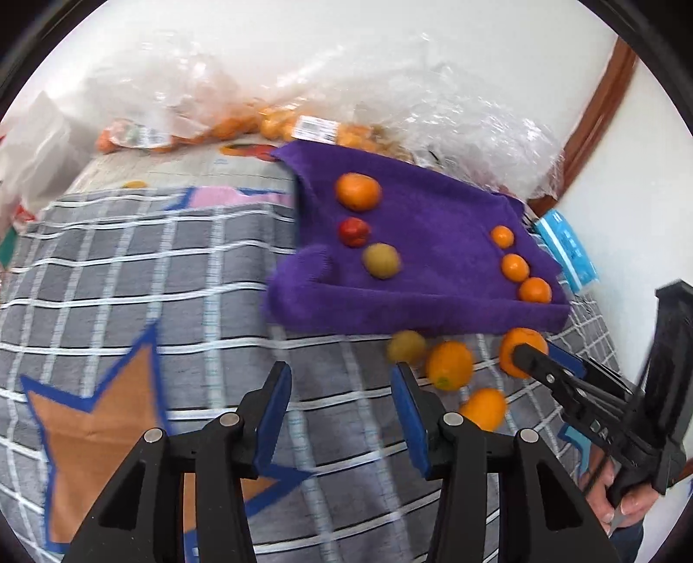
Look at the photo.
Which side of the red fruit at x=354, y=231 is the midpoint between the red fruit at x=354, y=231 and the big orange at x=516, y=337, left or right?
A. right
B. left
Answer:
A
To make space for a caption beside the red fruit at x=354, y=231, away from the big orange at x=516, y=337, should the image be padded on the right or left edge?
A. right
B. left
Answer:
B
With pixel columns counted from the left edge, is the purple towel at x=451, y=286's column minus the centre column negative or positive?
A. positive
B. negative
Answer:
A
